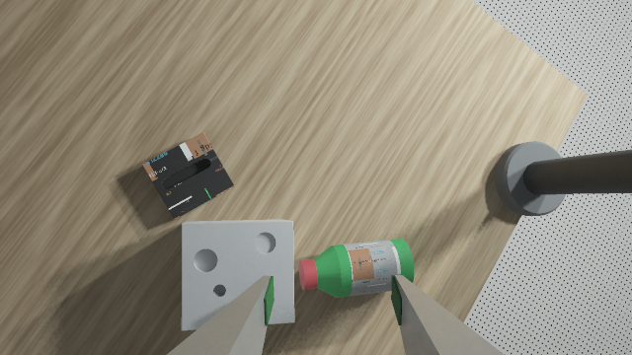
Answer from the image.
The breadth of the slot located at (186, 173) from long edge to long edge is 1.1 cm.
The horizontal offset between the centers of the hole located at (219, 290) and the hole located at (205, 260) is 2.9 cm.
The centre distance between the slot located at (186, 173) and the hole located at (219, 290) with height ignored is 11.2 cm.
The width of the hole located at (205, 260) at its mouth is 2.1 cm.
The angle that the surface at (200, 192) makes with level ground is 0 deg.
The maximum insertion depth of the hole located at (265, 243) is 0.3 cm.
